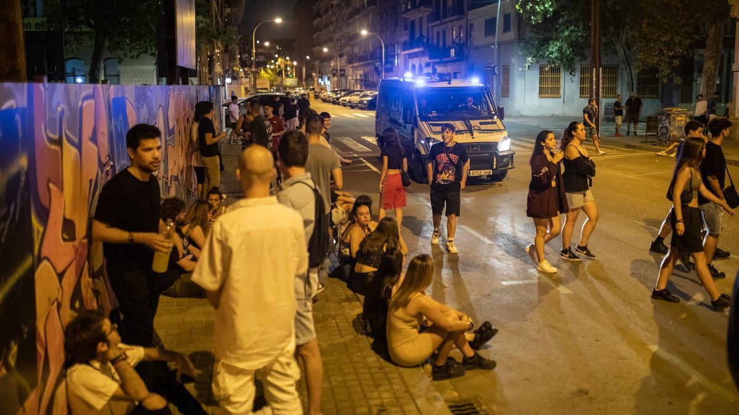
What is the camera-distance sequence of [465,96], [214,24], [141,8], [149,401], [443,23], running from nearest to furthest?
1. [149,401]
2. [465,96]
3. [141,8]
4. [214,24]
5. [443,23]

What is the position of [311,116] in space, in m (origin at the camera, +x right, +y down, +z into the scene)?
(-0.64, -1.00, 7.64)

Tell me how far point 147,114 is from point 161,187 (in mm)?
992

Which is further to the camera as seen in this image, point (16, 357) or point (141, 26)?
point (141, 26)

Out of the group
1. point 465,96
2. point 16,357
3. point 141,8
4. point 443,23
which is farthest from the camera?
point 443,23

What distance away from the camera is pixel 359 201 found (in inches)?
296

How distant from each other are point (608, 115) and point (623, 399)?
33.7 metres

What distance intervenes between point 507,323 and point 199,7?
32376 millimetres

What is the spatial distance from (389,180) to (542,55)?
3293cm

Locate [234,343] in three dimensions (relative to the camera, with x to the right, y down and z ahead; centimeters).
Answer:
(-69, 70, 353)

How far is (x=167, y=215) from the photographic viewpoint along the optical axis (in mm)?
5934

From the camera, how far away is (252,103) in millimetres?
14656

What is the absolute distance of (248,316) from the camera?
3502 mm

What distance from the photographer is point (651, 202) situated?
1270 cm

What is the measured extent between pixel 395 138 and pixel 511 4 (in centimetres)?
3682

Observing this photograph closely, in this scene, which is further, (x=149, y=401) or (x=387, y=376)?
(x=387, y=376)

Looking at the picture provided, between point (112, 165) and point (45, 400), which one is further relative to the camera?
point (112, 165)

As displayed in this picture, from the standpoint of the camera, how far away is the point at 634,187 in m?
14.5

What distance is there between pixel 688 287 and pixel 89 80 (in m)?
31.6

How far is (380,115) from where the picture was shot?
19766mm

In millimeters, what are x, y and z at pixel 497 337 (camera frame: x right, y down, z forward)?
(1158, 1178, 6250)

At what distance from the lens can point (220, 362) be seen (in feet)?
11.9

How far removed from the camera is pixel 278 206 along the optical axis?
3520mm
